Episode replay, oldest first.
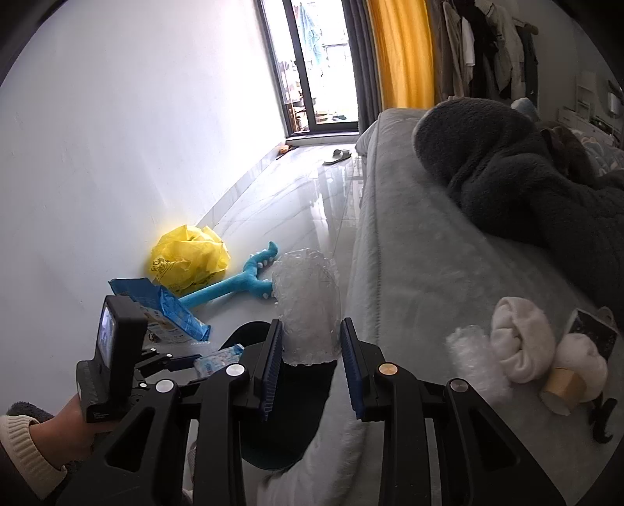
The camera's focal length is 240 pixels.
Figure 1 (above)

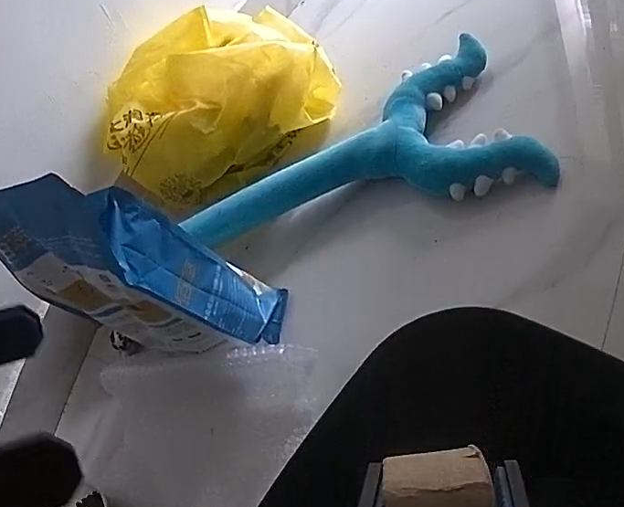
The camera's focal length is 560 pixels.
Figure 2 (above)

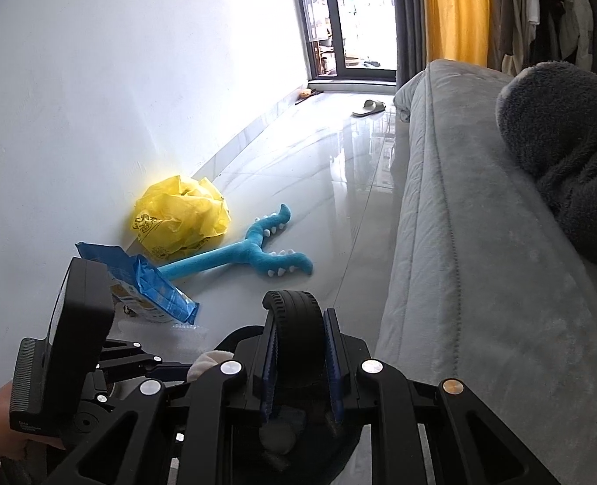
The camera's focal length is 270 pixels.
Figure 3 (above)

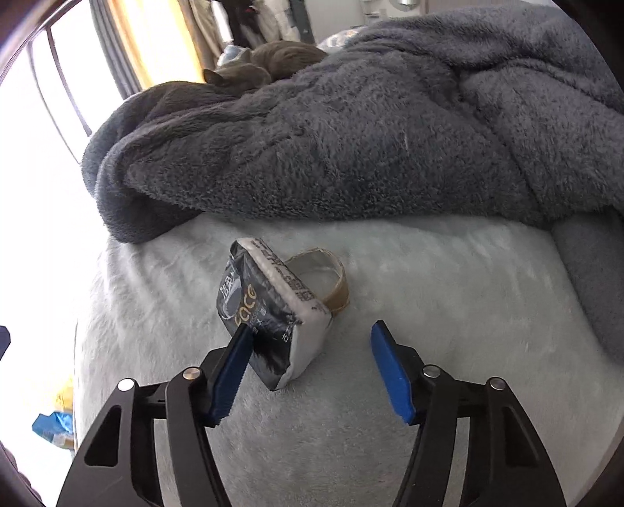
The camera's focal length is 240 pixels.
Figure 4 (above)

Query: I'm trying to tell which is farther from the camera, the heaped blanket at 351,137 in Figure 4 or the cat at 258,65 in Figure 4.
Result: For the heaped blanket at 351,137 in Figure 4 versus the cat at 258,65 in Figure 4, the deeper object is the cat.
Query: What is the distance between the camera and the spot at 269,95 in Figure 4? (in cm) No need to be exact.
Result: The depth of the spot at 269,95 in Figure 4 is 21 cm.
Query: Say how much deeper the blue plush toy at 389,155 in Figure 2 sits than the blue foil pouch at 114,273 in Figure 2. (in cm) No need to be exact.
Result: The camera's distance to the blue plush toy at 389,155 in Figure 2 is greater than its distance to the blue foil pouch at 114,273 in Figure 2 by 20 cm.
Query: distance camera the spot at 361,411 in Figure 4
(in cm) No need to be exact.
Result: The depth of the spot at 361,411 in Figure 4 is 10 cm.
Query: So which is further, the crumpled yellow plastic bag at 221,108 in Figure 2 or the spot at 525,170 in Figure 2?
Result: Comparing the crumpled yellow plastic bag at 221,108 in Figure 2 with the spot at 525,170 in Figure 2, the object at greater depth is the crumpled yellow plastic bag at 221,108 in Figure 2.
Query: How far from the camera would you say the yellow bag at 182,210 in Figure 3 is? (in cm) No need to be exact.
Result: In camera coordinates, the yellow bag at 182,210 in Figure 3 has a depth of 79 cm.
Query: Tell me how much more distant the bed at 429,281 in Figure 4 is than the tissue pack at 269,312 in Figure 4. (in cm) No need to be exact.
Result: Seen from the camera, the bed at 429,281 in Figure 4 lies further off than the tissue pack at 269,312 in Figure 4 by about 4 cm.
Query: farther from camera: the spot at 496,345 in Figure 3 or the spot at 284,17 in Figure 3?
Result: Looking at the spot at 496,345 in Figure 3 and the spot at 284,17 in Figure 3, the one further back is the spot at 284,17 in Figure 3.
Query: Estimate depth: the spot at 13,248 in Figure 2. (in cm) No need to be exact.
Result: The spot at 13,248 in Figure 2 has a depth from the camera of 51 cm.
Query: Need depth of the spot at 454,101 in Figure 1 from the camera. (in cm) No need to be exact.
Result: Looking through the camera, the spot at 454,101 in Figure 1 is about 25 cm away.
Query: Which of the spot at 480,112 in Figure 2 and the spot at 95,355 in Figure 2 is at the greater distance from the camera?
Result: As for the spot at 480,112 in Figure 2 and the spot at 95,355 in Figure 2, the farther away is the spot at 95,355 in Figure 2.
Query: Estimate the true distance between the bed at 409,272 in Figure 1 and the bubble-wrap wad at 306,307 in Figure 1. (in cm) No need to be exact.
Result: A string stretched from the bed at 409,272 in Figure 1 to the bubble-wrap wad at 306,307 in Figure 1 would measure 16 cm.
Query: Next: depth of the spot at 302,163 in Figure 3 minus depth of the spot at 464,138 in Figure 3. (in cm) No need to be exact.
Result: Depth-wise, the spot at 302,163 in Figure 3 exceeds the spot at 464,138 in Figure 3 by 82 cm.
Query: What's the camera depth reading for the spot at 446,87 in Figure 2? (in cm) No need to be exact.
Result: From the lens, the spot at 446,87 in Figure 2 is about 70 cm away.
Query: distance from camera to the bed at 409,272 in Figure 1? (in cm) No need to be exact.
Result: Measured from the camera, the bed at 409,272 in Figure 1 is 24 cm away.
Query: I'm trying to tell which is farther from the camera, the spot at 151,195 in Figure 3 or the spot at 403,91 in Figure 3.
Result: Ranking the spot at 151,195 in Figure 3 and the spot at 403,91 in Figure 3 by depth, the farther comes out as the spot at 403,91 in Figure 3.
